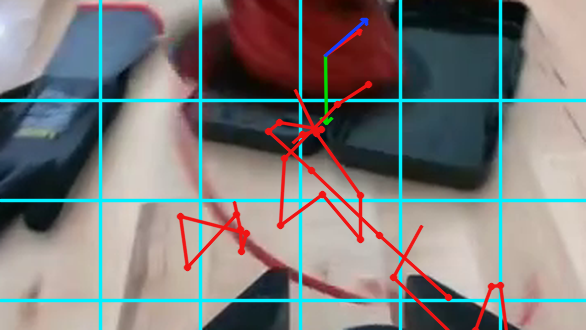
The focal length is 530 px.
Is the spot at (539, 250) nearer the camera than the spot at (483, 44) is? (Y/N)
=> Y.
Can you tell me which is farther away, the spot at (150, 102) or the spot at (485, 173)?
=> spot at (150, 102)
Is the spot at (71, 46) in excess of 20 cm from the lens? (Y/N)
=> Y.
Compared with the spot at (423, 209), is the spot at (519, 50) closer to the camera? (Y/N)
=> N.
